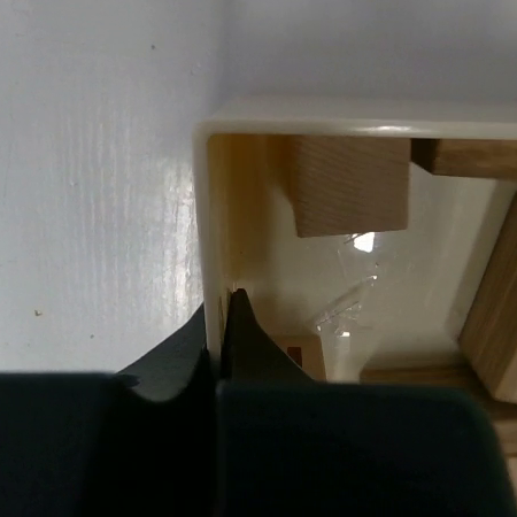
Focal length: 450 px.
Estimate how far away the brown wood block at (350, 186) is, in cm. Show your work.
Real span ~ 3.1 cm
Endpoints: (290, 186), (408, 186)
Span in pixels = 408 - 290 = 118 px
Distance from the camera = focal length * real span / span in pixels = 450 * 3.1 / 118 = 11.8 cm
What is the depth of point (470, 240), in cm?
15.3
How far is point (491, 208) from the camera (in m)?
0.148
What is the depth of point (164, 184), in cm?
15.4
